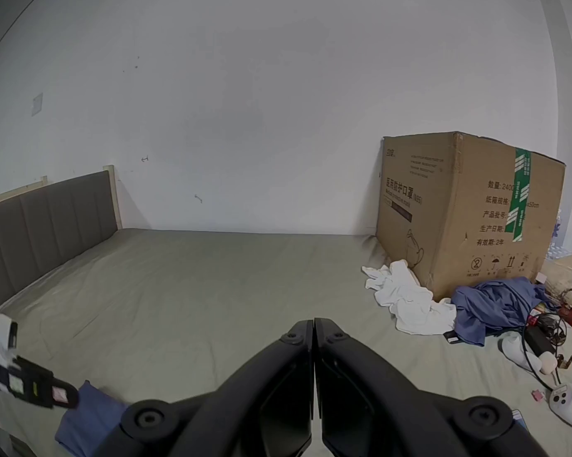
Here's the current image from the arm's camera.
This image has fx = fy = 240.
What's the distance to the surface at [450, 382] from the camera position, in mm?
329 mm.

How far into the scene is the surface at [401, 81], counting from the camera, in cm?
89.3 cm.

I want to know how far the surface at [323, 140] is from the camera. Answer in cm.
104.0 cm.

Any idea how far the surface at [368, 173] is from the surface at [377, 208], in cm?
18.5 cm.

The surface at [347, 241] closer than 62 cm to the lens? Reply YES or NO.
NO.

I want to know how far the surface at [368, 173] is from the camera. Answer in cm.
106.9 cm.

